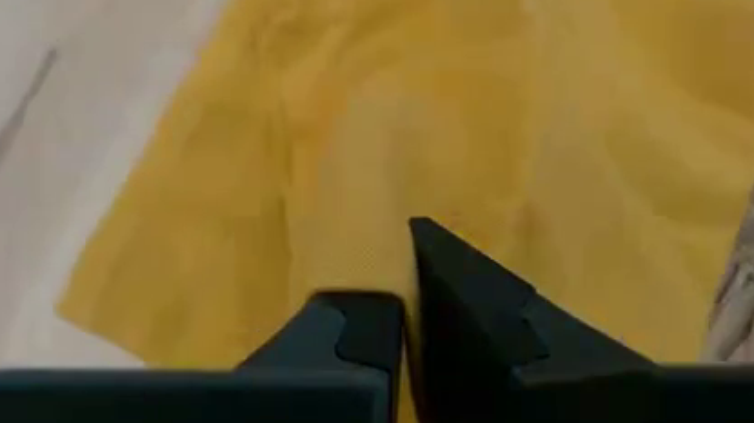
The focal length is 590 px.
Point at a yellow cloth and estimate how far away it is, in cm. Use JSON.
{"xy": [522, 97], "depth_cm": 23.1}
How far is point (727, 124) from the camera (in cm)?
23.0
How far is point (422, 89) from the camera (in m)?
0.240
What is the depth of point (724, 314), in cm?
21.9
